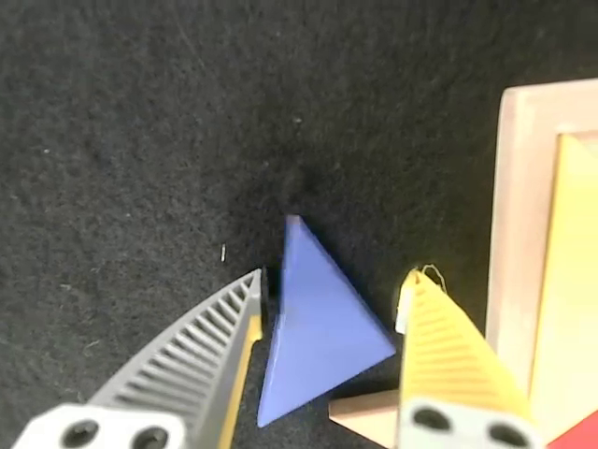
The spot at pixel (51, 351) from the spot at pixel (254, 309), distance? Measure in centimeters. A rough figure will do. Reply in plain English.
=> The distance of the spot at pixel (51, 351) from the spot at pixel (254, 309) is about 8 cm.
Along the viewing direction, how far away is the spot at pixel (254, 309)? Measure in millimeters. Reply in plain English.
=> From the lens, the spot at pixel (254, 309) is about 109 mm away.
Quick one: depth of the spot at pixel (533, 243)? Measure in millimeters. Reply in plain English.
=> In camera coordinates, the spot at pixel (533, 243) has a depth of 115 mm.
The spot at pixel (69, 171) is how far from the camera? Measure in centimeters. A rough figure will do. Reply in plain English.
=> From the lens, the spot at pixel (69, 171) is about 12 cm away.
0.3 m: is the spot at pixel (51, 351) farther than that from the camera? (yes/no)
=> No.
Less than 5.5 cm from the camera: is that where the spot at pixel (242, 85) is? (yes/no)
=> No.
